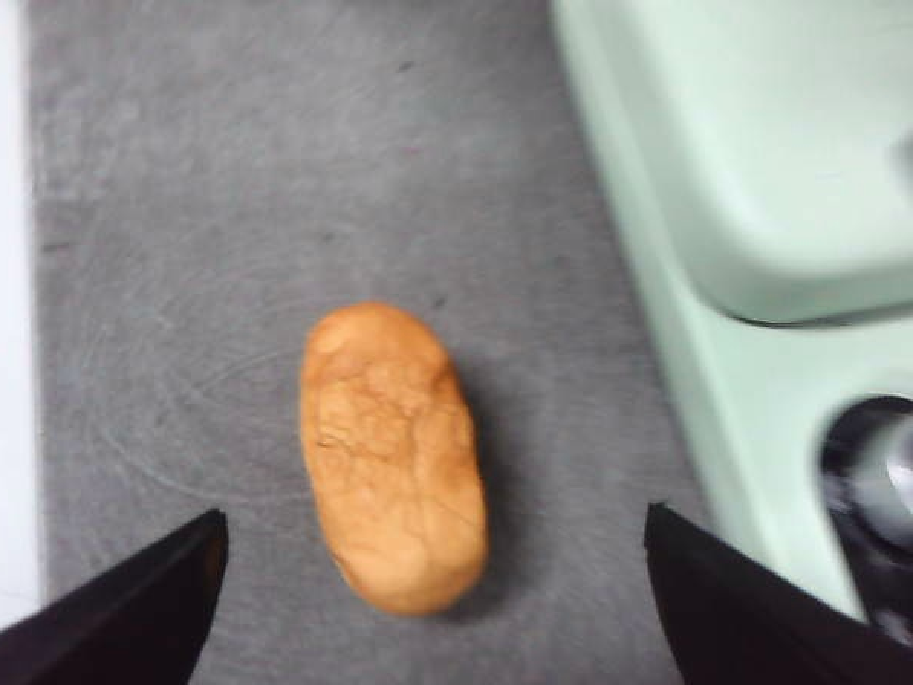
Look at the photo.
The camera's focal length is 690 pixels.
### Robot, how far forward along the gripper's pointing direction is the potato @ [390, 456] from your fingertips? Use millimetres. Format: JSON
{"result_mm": 66}

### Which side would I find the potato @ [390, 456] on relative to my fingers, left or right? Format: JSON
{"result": "left"}

